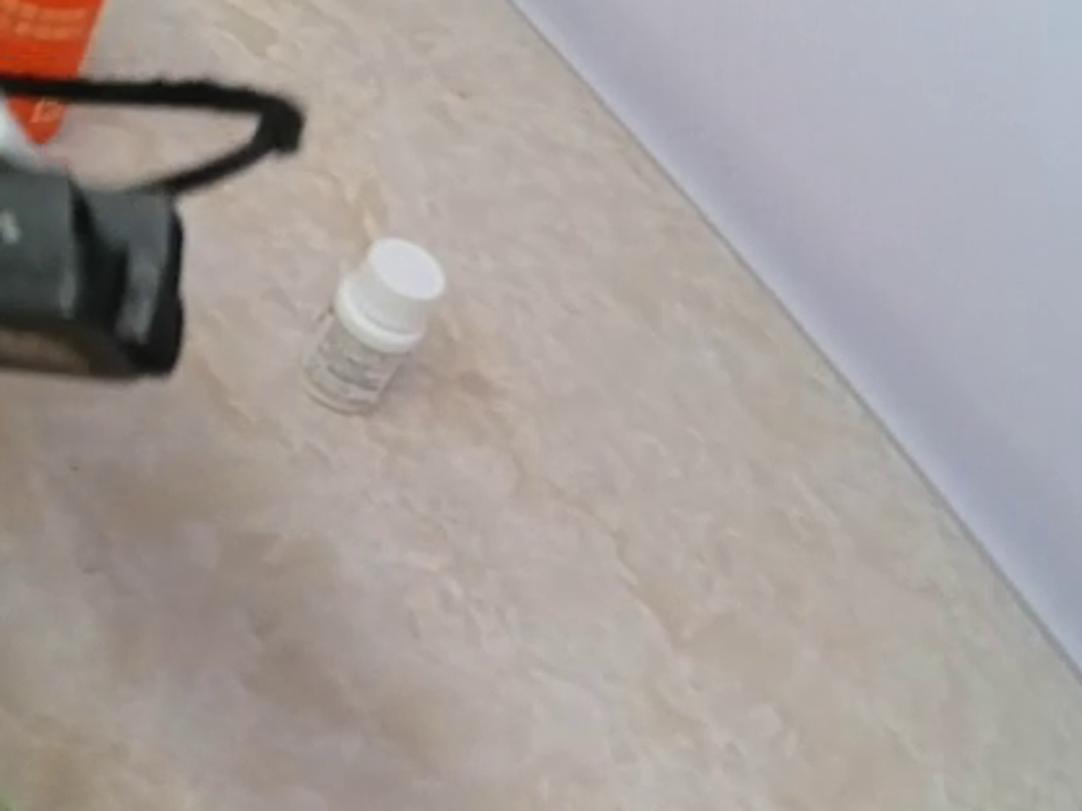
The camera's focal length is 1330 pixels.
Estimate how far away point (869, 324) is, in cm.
66.4
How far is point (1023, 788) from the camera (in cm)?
52.6
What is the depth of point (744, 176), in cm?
69.1
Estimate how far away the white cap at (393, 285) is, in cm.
45.3
